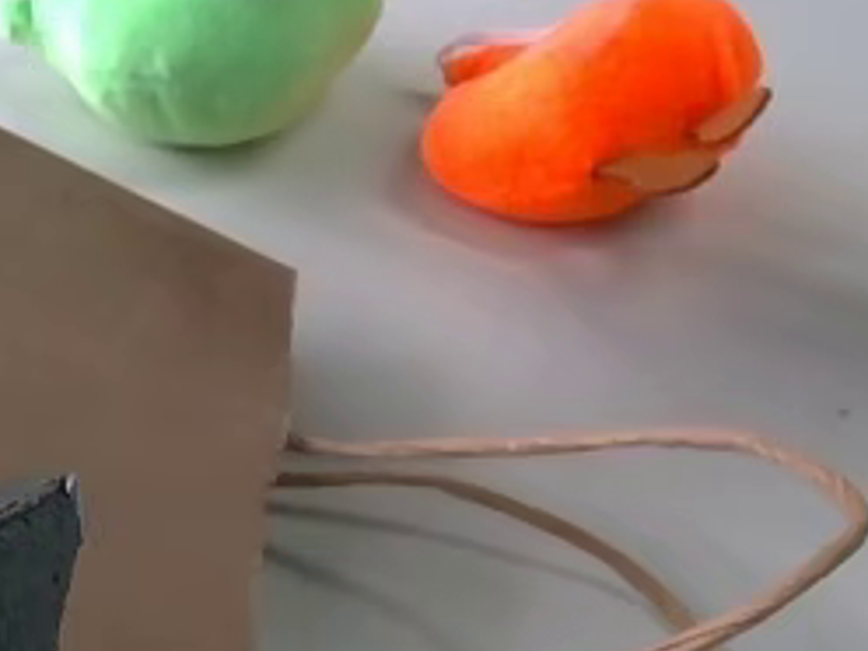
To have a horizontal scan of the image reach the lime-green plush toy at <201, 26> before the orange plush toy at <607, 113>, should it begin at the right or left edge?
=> Left
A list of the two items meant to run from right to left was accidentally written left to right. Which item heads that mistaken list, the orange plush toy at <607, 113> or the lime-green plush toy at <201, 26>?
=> The lime-green plush toy
